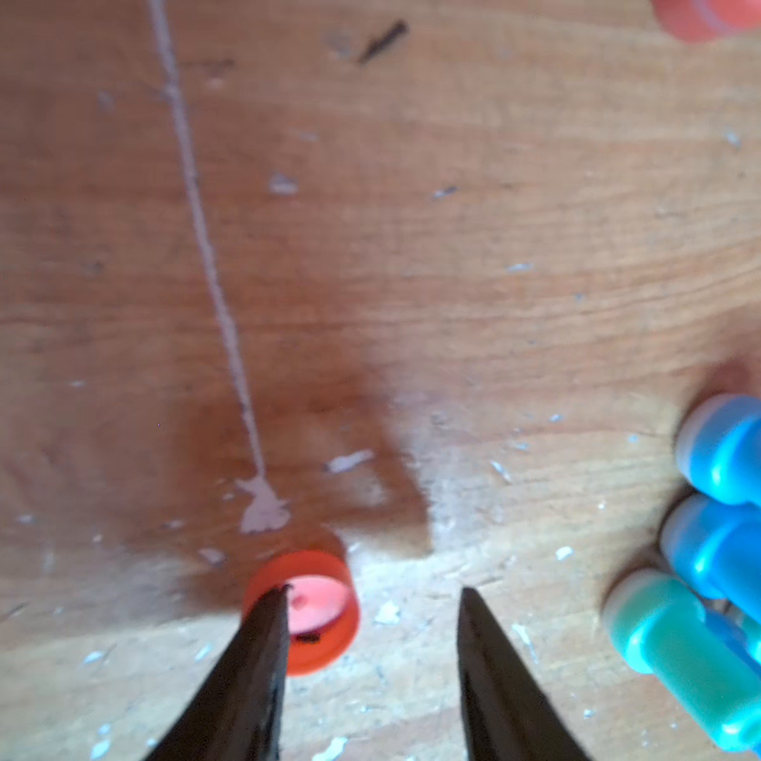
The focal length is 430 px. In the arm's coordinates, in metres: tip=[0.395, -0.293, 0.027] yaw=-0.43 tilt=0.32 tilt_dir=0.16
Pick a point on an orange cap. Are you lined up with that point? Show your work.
Orange cap: at (324, 606)
Spot straight below the gripper: (364, 599)
Gap right in the picture ≈ -0.009 m
Gap up in the picture ≈ 0.000 m
Picture right, in the arm's axes = (cos(yaw), sin(yaw)) = (cos(-0.43), sin(-0.43)) = (0.909, -0.417)
Picture up, in the arm's axes = (-sin(yaw), cos(yaw)) = (0.417, 0.909)
Move = gap right × picture right + gap up × picture up = -0.009 × (0.909, -0.417) + 0.000 × (0.417, 0.909) = (-0.008, 0.004) m
Goal = tip + move = (0.395, -0.293) + (-0.008, 0.004) = (0.387, -0.289) m
Length of the move = √((-0.008)² + 0.004²) = 0.009 m
Lined up (within 0.02 m)? 0.009 < 0.02, so yes
